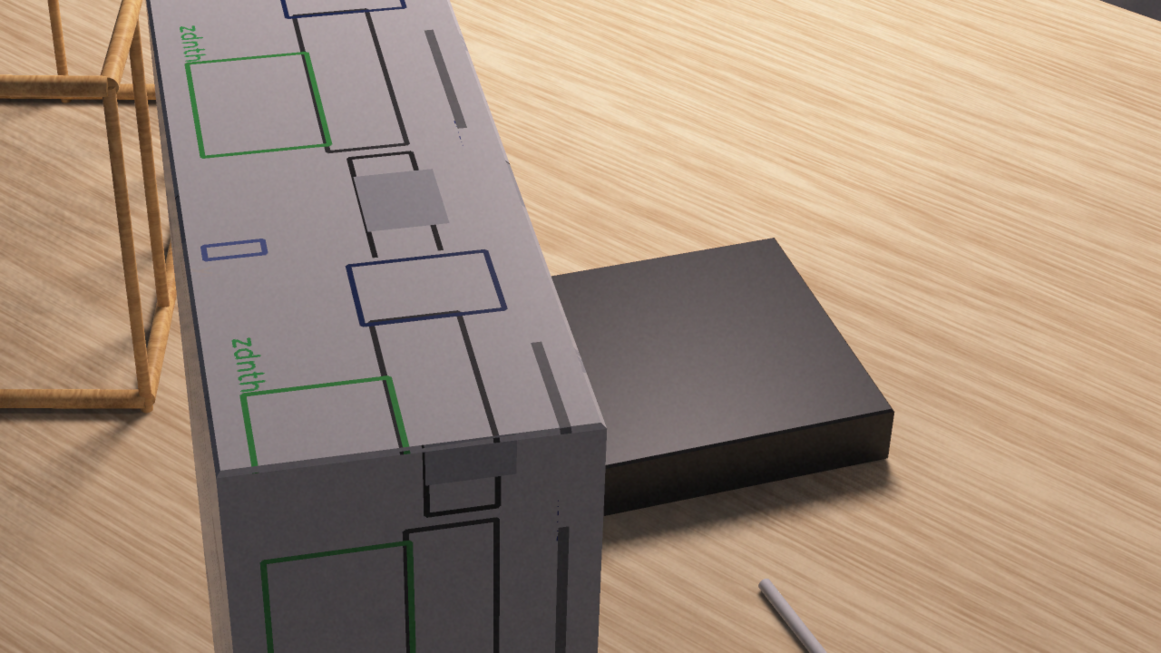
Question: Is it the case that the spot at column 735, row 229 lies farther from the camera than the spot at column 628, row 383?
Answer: Yep

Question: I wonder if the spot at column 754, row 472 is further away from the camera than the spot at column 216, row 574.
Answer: Yep

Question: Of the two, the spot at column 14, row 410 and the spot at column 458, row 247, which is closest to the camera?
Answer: That would be the spot at column 458, row 247.

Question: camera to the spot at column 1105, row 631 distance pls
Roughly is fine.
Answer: Somewhere near 64 cm.

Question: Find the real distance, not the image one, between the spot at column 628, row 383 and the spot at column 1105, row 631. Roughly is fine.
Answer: They're about 16 cm apart.

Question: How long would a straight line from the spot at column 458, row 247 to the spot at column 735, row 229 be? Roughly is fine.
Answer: Best guess: 41 cm.

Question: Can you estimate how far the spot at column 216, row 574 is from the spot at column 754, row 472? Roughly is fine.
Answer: Approximately 28 cm.

